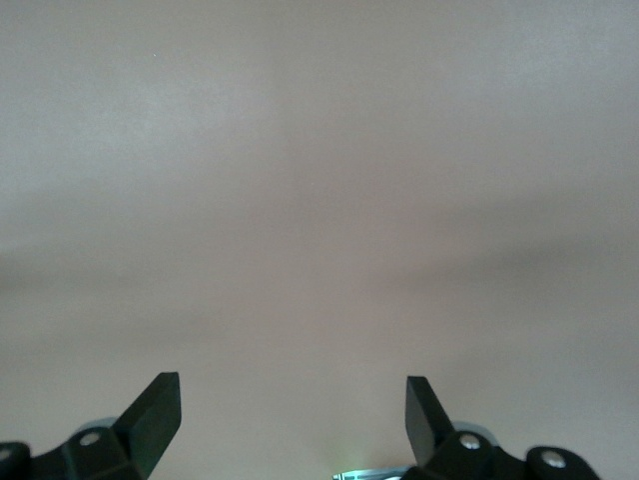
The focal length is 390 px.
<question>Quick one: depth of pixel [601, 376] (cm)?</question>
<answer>58.5cm</answer>
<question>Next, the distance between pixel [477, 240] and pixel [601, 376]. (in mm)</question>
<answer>298mm</answer>
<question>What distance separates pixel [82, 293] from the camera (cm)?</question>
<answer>57.4cm</answer>
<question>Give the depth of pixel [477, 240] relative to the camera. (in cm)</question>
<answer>54.0cm</answer>
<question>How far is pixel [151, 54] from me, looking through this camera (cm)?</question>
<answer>49.0cm</answer>
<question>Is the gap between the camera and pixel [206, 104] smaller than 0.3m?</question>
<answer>No</answer>
